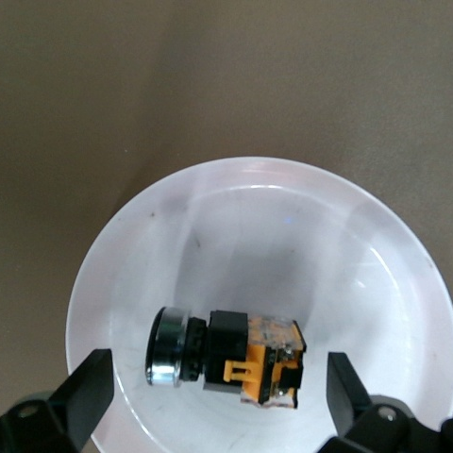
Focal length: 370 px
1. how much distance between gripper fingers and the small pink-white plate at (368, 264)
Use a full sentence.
The Euclidean distance from the gripper fingertips to the small pink-white plate at (368, 264) is 0.081m.
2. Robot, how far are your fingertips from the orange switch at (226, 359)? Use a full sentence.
The gap between the jaw tips and the orange switch at (226, 359) is about 0.011m.
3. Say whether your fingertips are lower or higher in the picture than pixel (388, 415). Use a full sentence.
In the picture, the fingertips appear higher than pixel (388, 415).
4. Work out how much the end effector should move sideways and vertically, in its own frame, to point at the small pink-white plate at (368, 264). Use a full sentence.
The in-plane displacement from the gripper axis to the small pink-white plate at (368, 264) amounts to 0.069m to the right and 0.041m up.
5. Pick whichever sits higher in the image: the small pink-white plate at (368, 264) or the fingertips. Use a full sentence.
The small pink-white plate at (368, 264) is higher in the image.
